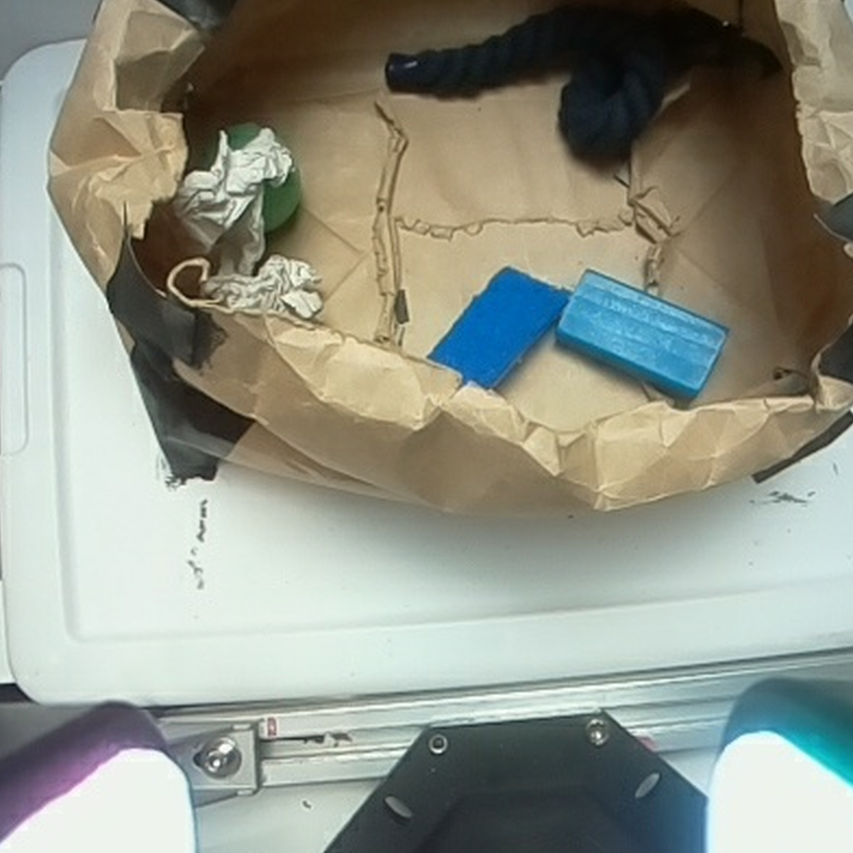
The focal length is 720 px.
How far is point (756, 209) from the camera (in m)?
0.295
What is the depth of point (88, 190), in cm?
19.5
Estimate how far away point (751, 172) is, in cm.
29.5
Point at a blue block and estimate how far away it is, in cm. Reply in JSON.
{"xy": [634, 331], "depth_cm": 28.1}
